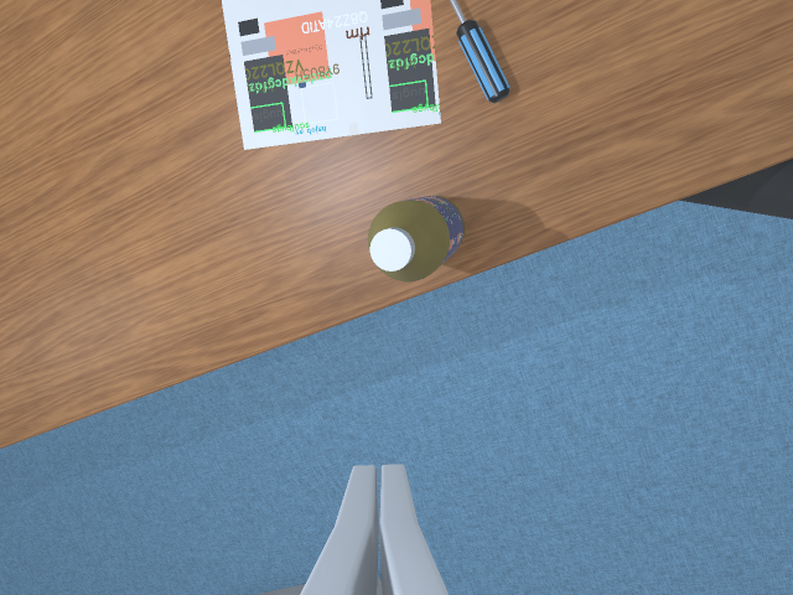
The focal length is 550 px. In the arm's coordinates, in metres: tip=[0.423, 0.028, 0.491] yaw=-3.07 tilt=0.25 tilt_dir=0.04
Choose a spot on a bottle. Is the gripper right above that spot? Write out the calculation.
Bottle: at (415, 237)
Where the gripper would land: (498, 250)
Gap right in the image ~ -0.051 m
Gap up in the image ~ 0.029 m
Image right, in the arm's axes = (cos(yaw), sin(yaw)) = (cos(-3.07), sin(-3.07)) = (-0.997, -0.072)
Image up, in the arm's axes = (-sin(yaw), cos(yaw)) = (0.072, -0.997)
Move = gap right * image right + gap up * image up = -0.051 * (-0.997, -0.072) + 0.029 * (0.072, -0.997) = (0.053, -0.025) m
New position = tip + move = (0.423, 0.028) + (0.053, -0.025) = (0.476, 0.003) m
Length of the move = sqrt(0.053**2 + (-0.025)**2) = 0.059 m
Lined up (within 0.02 m)? 0.059 >= 0.02, so no
